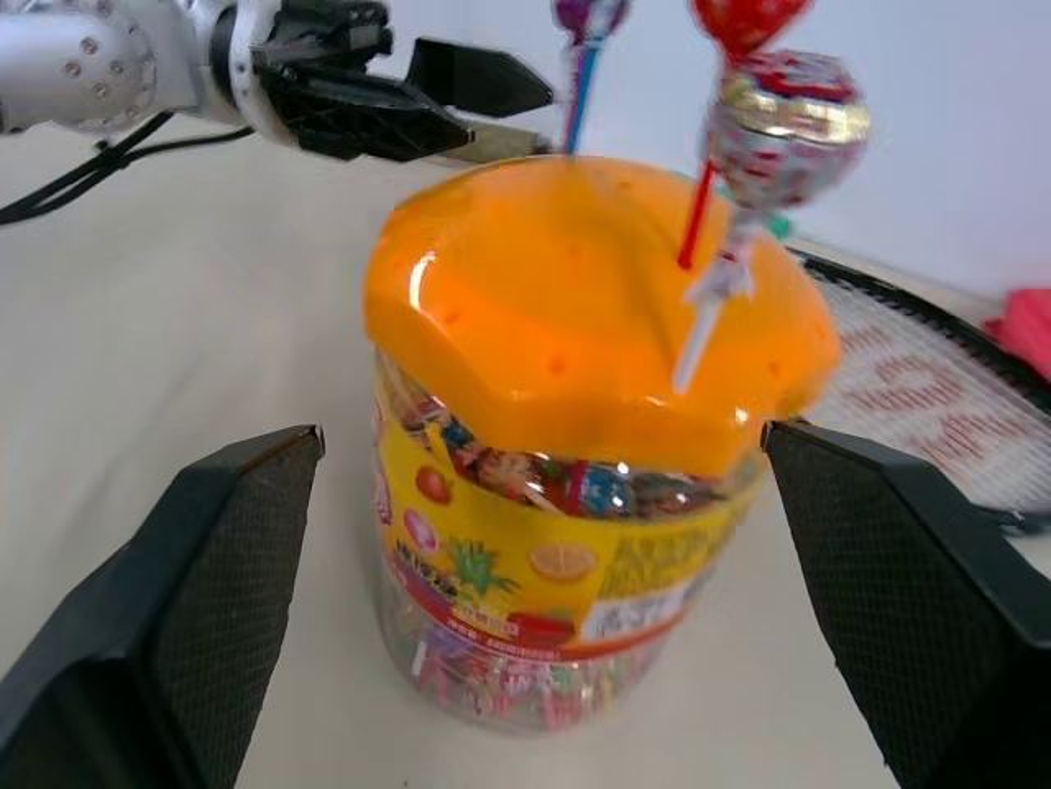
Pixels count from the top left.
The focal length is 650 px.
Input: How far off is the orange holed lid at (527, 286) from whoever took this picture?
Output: 16.9 cm
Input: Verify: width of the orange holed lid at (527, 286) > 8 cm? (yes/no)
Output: Yes
